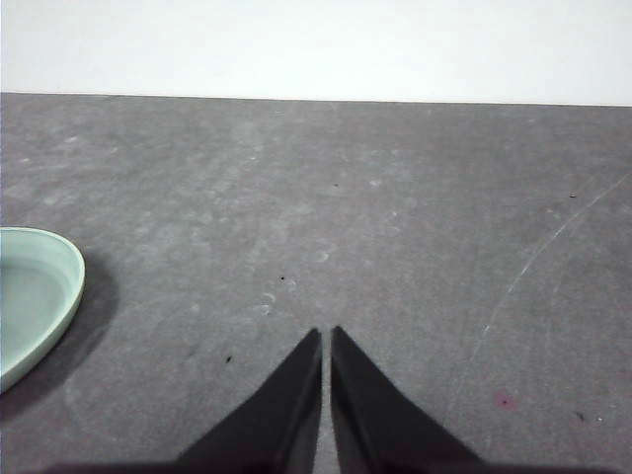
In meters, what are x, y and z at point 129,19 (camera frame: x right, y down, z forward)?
(-0.296, -0.331, 0.683)

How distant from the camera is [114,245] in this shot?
0.379 metres

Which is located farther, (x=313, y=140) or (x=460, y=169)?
(x=313, y=140)

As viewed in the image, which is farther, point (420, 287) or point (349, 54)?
point (349, 54)

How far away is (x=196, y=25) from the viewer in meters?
0.673

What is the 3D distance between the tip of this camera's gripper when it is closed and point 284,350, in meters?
0.155

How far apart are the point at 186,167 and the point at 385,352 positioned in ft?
1.125

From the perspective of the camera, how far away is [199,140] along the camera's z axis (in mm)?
578

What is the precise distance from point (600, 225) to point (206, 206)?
1.163ft

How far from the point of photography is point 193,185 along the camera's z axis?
47.1 cm

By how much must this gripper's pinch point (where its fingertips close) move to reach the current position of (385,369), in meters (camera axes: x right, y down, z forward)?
(0.035, 0.049, 0.138)

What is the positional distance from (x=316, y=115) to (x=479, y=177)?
276mm

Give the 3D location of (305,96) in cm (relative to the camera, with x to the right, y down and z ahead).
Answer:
(-2.9, -22.0, 70.4)

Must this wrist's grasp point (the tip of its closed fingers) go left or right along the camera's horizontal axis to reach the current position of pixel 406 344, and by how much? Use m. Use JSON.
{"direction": "right", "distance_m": 0.050}

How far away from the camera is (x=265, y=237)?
0.384m

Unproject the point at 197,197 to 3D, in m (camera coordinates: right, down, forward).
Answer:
(-0.128, -0.039, 0.449)

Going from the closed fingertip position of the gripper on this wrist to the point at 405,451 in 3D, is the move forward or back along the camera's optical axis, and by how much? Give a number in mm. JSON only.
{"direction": "back", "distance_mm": 55}

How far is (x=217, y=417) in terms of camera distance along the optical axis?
237 mm

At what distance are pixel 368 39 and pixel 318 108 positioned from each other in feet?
0.395

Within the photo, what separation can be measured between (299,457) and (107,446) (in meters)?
0.185

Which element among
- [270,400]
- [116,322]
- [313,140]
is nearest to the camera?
[270,400]

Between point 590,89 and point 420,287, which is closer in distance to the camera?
point 420,287

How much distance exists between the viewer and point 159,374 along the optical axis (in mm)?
262

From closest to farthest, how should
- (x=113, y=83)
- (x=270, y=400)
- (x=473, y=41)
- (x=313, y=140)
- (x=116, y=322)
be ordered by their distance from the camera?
(x=270, y=400) → (x=116, y=322) → (x=313, y=140) → (x=473, y=41) → (x=113, y=83)

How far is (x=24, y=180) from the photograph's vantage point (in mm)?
491

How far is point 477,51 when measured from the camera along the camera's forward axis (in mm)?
634

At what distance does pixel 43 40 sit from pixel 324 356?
0.758 meters
